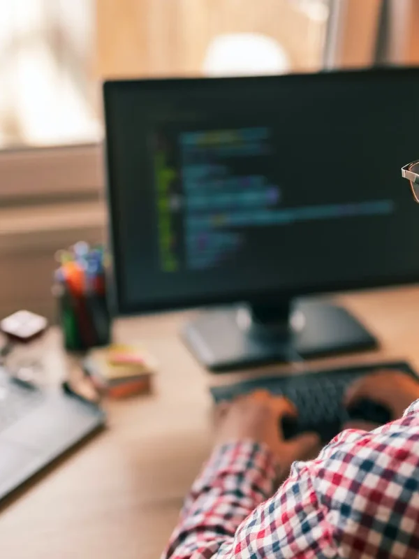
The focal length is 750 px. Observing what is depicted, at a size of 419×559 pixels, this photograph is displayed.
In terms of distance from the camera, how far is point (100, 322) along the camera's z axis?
1287 millimetres

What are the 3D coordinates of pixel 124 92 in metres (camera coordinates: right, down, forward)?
(-0.13, -0.28, 1.14)

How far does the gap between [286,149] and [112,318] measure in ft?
1.41

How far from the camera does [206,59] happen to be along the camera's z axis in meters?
1.62

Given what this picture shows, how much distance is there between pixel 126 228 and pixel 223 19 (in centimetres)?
67

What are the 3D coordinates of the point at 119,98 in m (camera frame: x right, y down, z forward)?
(-0.14, -0.28, 1.14)

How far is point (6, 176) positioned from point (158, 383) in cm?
58

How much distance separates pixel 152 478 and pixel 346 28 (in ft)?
3.43

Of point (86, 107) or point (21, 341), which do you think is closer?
point (21, 341)

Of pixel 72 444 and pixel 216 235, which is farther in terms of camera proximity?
pixel 216 235

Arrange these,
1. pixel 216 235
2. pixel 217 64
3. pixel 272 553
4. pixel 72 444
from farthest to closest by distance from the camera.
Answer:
pixel 217 64
pixel 216 235
pixel 72 444
pixel 272 553

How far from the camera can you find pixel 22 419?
1.07 meters

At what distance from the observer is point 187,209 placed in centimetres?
121

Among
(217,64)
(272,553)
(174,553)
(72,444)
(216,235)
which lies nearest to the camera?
(272,553)

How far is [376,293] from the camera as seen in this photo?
153cm

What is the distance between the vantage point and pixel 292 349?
1.30 metres

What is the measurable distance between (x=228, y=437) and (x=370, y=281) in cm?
45

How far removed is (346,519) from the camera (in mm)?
549

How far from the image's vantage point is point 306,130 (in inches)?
48.1

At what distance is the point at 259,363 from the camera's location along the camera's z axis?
4.17 ft

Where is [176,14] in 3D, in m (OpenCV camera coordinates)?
(-0.07, -0.55, 1.57)

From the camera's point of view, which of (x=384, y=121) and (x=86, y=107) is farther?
(x=86, y=107)

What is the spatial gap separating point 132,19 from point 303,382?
2.68 feet
